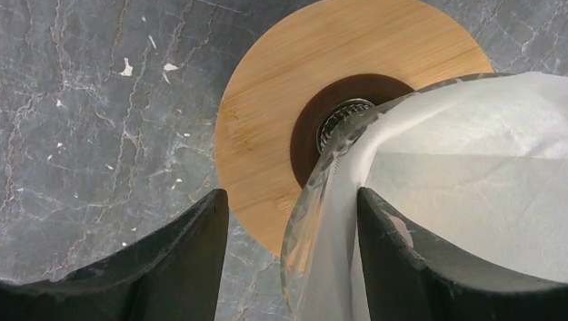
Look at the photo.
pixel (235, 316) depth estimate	0.297 meters
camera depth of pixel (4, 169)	0.248 meters
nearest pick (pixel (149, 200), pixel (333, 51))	pixel (333, 51)
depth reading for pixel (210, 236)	0.117 meters
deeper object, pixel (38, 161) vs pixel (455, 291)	pixel (38, 161)
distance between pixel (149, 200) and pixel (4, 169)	0.089 meters
